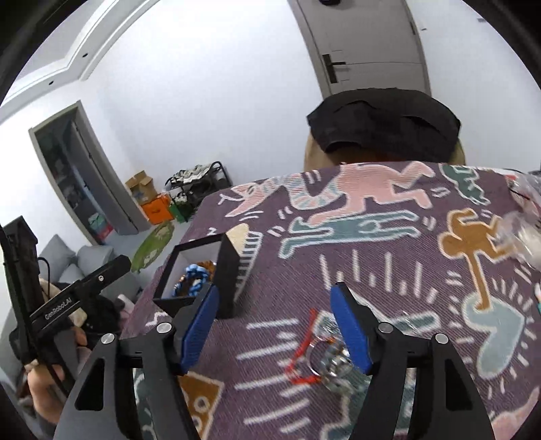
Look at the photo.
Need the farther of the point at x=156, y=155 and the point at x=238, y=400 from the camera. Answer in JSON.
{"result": "point at x=156, y=155"}
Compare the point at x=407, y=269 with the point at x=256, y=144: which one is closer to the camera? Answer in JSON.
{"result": "point at x=407, y=269"}
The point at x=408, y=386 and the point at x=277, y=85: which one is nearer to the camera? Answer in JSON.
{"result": "point at x=408, y=386"}
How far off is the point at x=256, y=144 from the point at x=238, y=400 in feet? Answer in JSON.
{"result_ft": 5.8}
